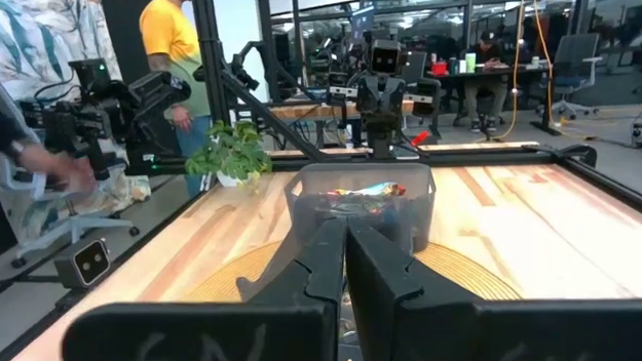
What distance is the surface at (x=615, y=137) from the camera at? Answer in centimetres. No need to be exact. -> 367
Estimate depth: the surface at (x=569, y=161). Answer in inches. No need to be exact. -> 26
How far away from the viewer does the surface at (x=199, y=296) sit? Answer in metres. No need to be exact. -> 0.38
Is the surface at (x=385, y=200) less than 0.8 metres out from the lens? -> Yes.
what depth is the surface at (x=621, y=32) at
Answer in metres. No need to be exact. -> 4.29
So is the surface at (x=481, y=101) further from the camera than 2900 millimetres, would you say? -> Yes.
